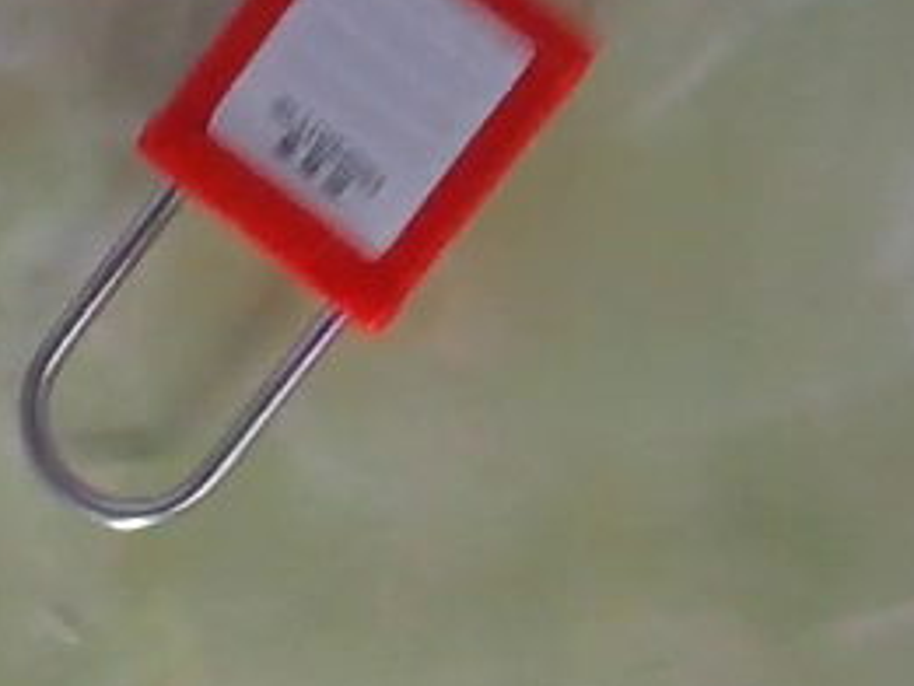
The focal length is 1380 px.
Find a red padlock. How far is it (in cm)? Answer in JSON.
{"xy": [369, 78], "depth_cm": 16.6}
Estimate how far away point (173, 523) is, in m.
0.194
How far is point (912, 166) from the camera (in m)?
0.183
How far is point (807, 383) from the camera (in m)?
0.187
